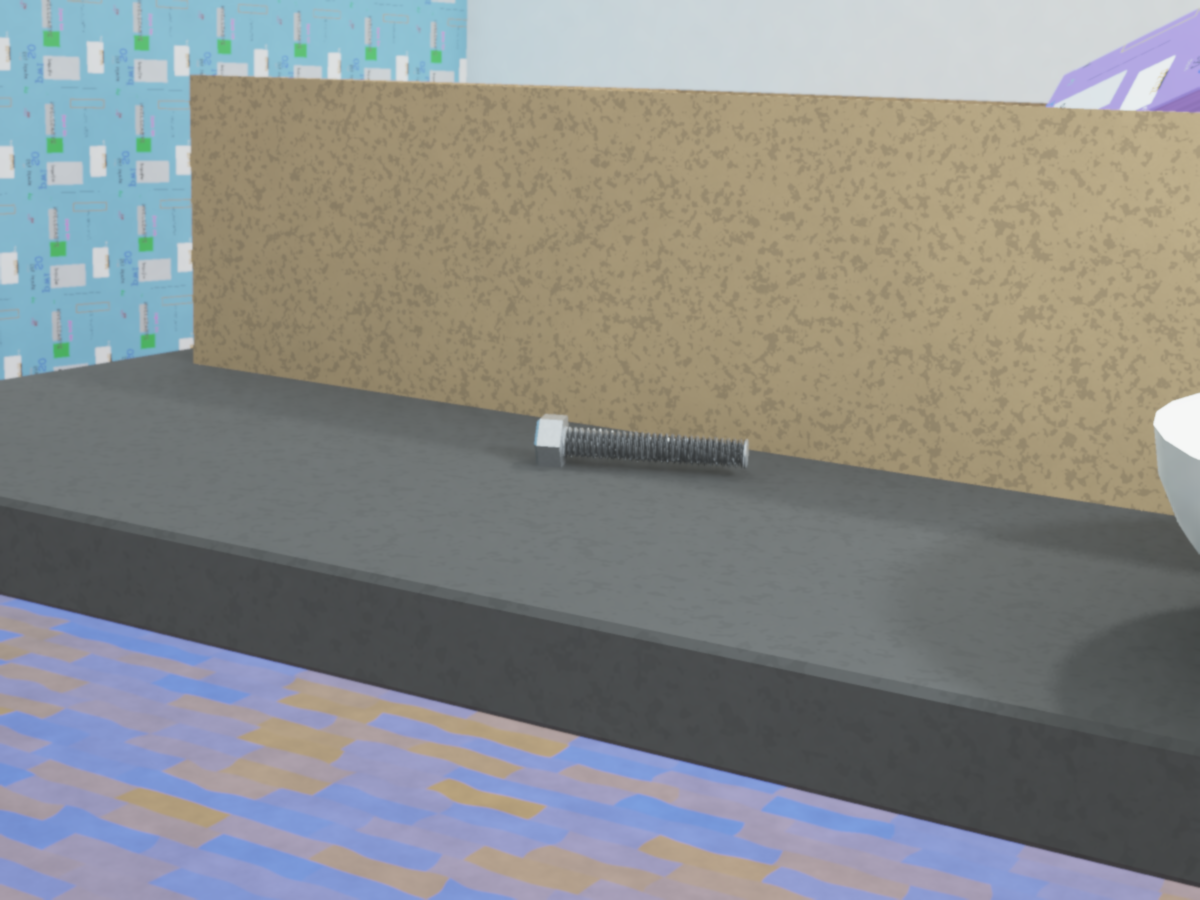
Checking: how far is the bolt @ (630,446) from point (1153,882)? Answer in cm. 165
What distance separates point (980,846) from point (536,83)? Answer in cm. 277
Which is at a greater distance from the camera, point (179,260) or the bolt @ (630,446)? point (179,260)
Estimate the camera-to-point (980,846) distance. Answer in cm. 207
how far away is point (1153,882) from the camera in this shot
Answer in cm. 199
